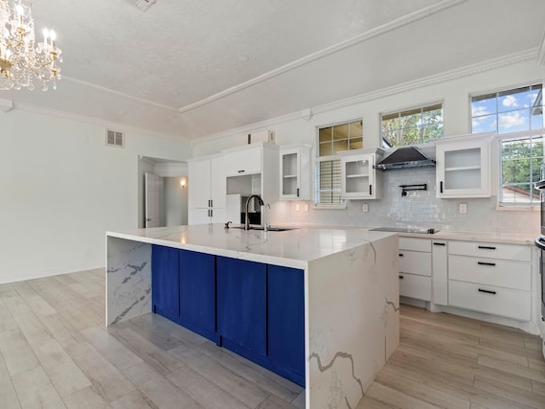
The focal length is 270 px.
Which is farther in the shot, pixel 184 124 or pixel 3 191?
pixel 184 124

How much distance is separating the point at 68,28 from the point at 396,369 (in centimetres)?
470

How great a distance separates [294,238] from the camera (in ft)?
6.61

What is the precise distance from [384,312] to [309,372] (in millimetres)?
1033

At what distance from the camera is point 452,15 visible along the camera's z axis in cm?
270

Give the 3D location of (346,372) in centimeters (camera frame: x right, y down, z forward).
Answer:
(42, 94, 152)

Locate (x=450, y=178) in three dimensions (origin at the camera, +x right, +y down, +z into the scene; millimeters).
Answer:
(2146, -311, 3232)

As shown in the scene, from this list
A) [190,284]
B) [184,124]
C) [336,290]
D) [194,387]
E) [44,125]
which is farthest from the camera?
[184,124]

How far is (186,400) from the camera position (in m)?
1.68

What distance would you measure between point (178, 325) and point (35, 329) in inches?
53.4

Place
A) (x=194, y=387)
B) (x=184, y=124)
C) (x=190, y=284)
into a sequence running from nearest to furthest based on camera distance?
(x=194, y=387) → (x=190, y=284) → (x=184, y=124)

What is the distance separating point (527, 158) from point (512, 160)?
0.12 m

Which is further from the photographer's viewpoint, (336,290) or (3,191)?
(3,191)

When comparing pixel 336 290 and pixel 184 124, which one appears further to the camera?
pixel 184 124

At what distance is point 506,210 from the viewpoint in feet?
9.77

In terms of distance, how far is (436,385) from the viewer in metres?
1.78

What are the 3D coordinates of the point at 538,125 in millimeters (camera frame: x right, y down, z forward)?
(2879, -848, 2880)

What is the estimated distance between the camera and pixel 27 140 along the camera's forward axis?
179 inches

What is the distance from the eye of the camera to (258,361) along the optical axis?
2.04 meters

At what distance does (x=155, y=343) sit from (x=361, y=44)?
3.87 metres

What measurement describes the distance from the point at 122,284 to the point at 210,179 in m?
3.24

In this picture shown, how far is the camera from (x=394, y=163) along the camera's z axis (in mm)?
3416

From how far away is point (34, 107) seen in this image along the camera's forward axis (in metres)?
4.58
